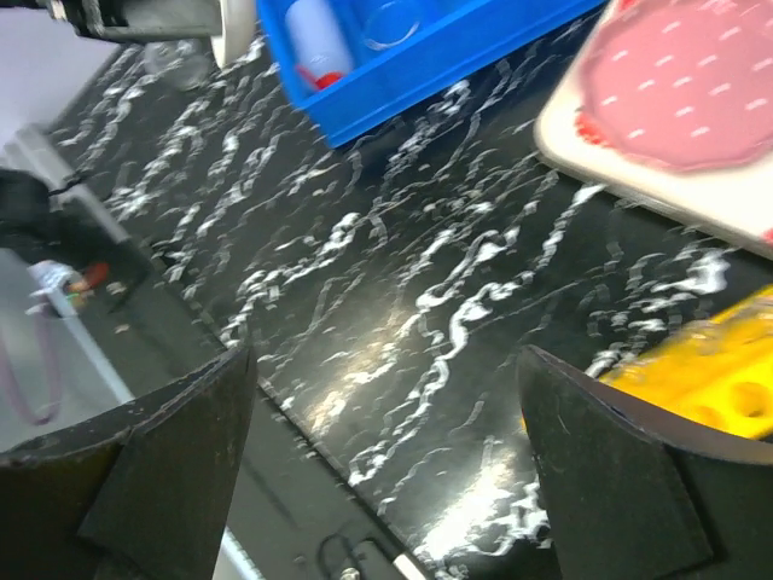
Query: distance camera the yellow holed rack near <709, 375>
Use centimeters. A rough figure will do. Don't use digits.
Result: thirty-three centimetres
Query: Please say whether the yellow holed rack near <709, 375> lies to the right of the robot's hand. Answer yes or no.
Result: yes
